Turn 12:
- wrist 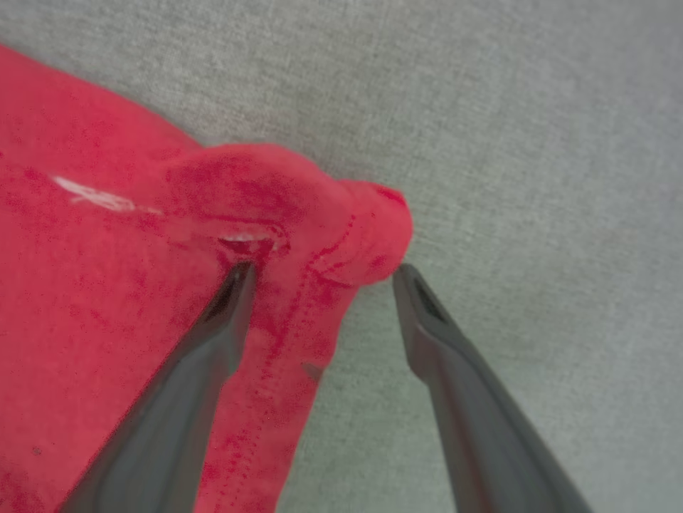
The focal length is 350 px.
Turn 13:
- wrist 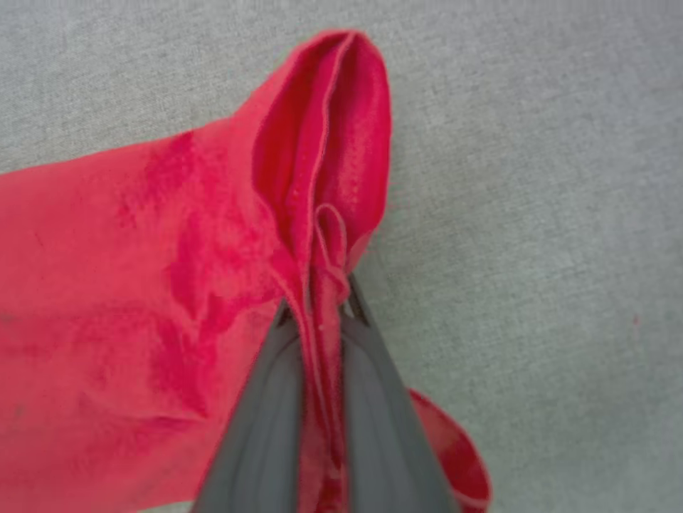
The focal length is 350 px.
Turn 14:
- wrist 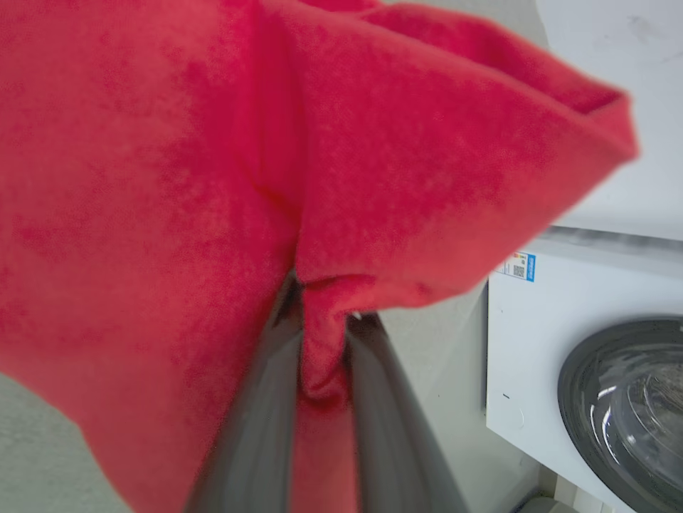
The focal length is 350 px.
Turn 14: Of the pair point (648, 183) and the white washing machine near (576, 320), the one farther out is the white washing machine near (576, 320).
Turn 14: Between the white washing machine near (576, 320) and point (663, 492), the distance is 15.6 in.
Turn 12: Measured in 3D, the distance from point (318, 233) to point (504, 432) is 2.4 in.
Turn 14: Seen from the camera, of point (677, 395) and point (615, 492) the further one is point (615, 492).
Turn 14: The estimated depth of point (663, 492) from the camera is 29.3 in.
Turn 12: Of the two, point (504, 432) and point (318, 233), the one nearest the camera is point (504, 432).
